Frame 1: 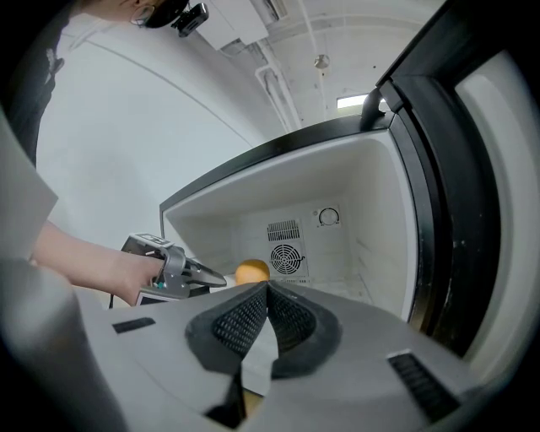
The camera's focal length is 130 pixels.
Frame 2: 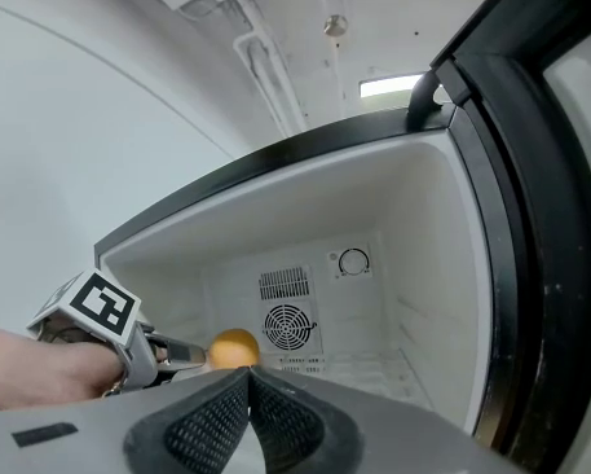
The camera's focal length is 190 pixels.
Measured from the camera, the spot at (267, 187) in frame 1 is 16.1 cm away.
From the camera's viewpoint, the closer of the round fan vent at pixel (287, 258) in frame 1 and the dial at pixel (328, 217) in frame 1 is the dial.
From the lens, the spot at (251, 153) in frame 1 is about 12.1 cm away.
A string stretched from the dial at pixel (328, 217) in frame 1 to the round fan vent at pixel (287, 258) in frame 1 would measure 14.3 cm.
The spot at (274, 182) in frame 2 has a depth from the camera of 12.3 cm.
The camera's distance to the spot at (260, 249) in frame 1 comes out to 35.0 cm.
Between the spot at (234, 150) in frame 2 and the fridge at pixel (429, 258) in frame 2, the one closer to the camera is the fridge at pixel (429, 258) in frame 2.
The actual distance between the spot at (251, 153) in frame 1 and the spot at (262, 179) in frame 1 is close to 2.9 cm.
